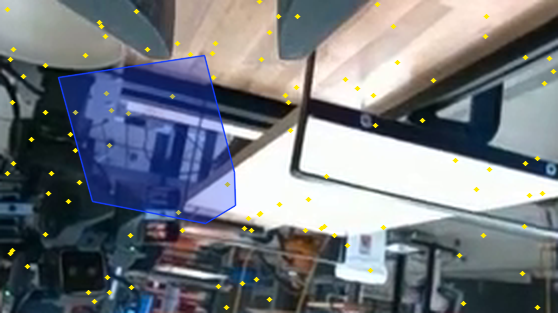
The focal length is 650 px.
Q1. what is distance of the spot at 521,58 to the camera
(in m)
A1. 0.537 m.

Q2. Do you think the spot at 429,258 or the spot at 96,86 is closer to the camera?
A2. The spot at 96,86.

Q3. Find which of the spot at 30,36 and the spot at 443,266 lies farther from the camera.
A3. The spot at 443,266.

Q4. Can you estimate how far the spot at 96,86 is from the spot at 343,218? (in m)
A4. 0.322 m.

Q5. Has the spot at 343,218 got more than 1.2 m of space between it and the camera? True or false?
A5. False.

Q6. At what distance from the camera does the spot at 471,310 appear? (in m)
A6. 4.856 m.

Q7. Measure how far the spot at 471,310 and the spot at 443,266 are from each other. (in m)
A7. 0.375 m.

